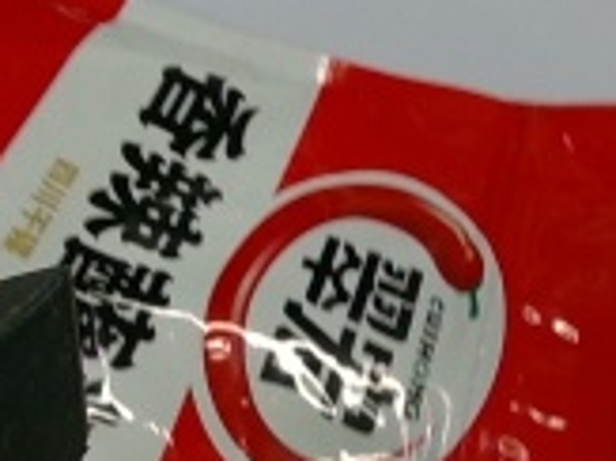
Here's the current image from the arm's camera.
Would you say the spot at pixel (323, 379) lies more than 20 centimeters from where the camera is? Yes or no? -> No.
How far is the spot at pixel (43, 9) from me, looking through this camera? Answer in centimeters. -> 21.2 centimeters.
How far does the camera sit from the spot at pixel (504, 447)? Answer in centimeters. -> 15.8 centimeters.
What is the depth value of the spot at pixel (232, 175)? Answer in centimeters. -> 20.1 centimeters.
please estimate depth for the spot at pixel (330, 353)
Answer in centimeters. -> 17.1 centimeters.
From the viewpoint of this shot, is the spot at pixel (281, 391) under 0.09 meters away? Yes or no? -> No.
